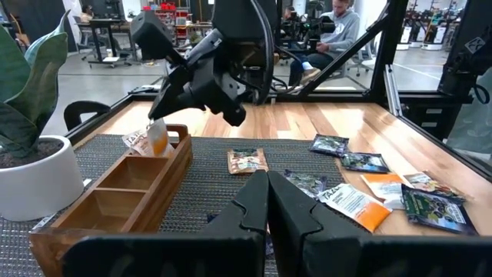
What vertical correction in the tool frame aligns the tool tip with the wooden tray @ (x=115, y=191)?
105 millimeters down
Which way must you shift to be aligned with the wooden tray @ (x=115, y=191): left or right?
left
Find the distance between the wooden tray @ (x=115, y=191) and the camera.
300 millimeters
